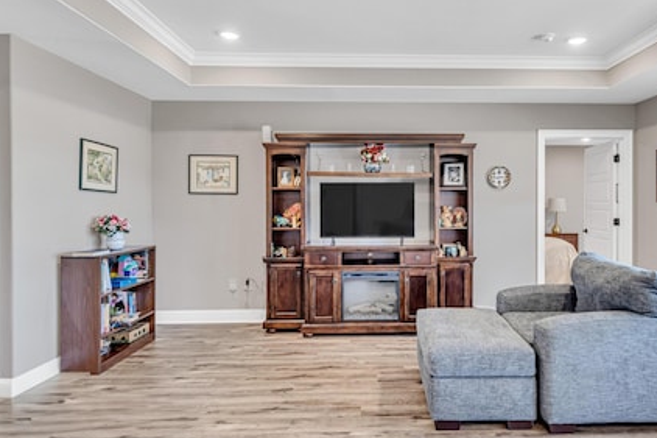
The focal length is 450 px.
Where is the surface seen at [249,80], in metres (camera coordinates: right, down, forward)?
(-0.75, -1.37, 4.58)

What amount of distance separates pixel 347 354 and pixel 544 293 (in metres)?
1.74

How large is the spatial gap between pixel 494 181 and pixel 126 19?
3789mm

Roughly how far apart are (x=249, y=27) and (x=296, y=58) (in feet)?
2.44

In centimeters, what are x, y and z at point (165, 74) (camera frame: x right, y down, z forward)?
(-140, -128, 419)

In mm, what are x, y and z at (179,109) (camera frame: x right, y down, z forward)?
(-1620, -1216, 5275)

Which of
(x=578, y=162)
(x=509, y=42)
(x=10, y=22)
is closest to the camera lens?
(x=10, y=22)

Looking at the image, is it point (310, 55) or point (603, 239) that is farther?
point (603, 239)

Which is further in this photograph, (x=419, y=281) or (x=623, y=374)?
(x=419, y=281)

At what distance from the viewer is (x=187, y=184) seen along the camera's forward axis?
5282mm

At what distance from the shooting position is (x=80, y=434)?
9.22 feet

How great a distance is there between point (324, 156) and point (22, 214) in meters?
2.74

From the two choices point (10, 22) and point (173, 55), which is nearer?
point (10, 22)

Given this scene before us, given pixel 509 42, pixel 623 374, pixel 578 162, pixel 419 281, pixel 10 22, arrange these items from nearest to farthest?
pixel 623 374
pixel 10 22
pixel 509 42
pixel 419 281
pixel 578 162

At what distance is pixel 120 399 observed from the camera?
3.28 m

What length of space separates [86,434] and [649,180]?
5400mm

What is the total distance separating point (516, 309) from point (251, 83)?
3227 mm

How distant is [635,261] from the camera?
4730 millimetres

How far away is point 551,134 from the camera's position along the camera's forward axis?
4.91m

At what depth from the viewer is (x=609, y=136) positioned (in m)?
4.85

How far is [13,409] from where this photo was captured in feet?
10.5

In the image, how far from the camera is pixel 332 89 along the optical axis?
4.59 metres

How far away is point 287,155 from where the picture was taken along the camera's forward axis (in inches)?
198
